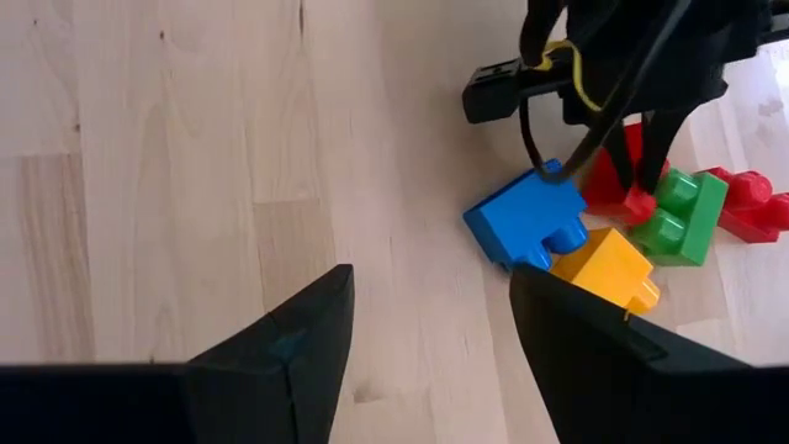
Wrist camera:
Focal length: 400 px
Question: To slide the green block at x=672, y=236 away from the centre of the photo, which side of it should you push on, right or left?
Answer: left

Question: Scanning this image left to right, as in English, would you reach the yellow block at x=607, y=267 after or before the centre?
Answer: after

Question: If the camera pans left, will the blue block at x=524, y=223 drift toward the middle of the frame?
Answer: no

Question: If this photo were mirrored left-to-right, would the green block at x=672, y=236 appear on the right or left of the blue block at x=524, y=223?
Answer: left

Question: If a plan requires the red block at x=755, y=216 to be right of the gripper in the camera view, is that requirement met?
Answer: yes

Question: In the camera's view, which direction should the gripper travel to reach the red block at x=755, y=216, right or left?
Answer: right

